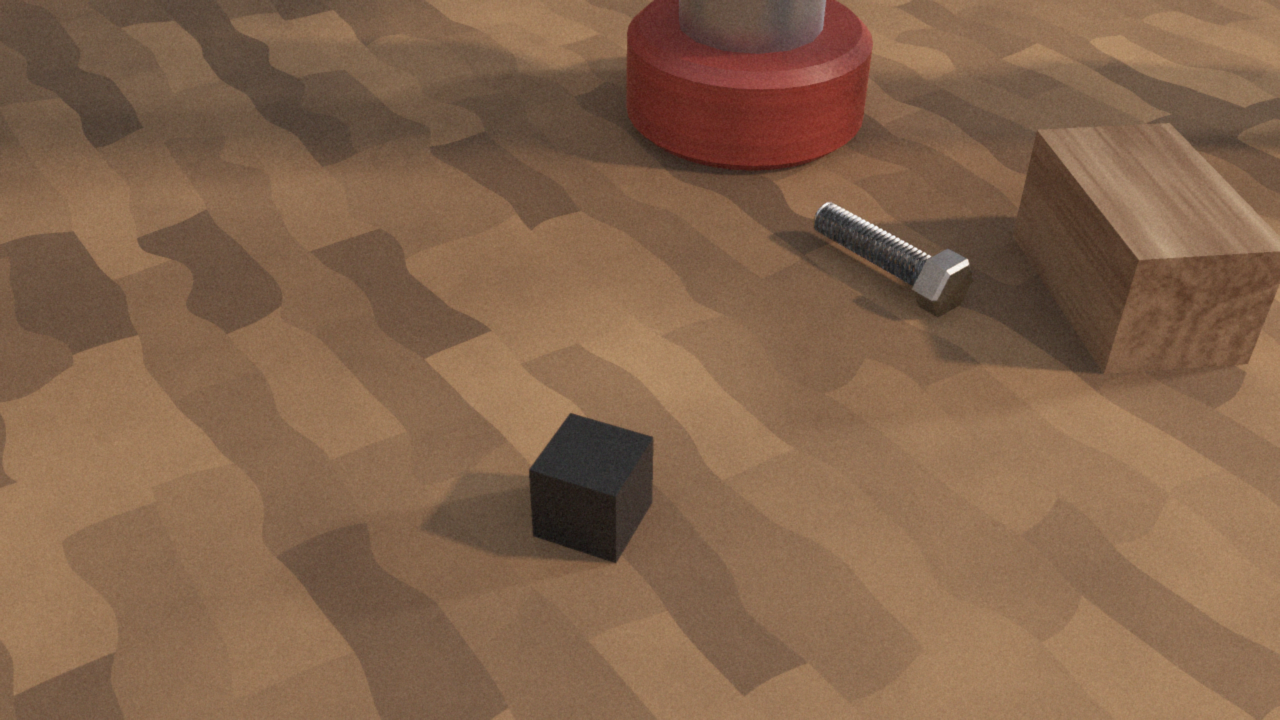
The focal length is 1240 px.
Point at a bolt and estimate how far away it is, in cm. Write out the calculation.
Location: (899, 259)
Edge pixels: (815, 214), (965, 294)
Span in pixels = sqrt((965 - 815)**2 + (294 - 214)**2) = 170 px
Real span ~ 5.1 cm
Distance = focal length * real span / span in pixels = 1240 * 5.1 / 170 = 37.2 cm
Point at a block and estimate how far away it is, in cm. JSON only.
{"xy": [1146, 248], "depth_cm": 30.7}
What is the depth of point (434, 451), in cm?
30.0
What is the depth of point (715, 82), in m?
0.39
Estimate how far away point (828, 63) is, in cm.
39.3
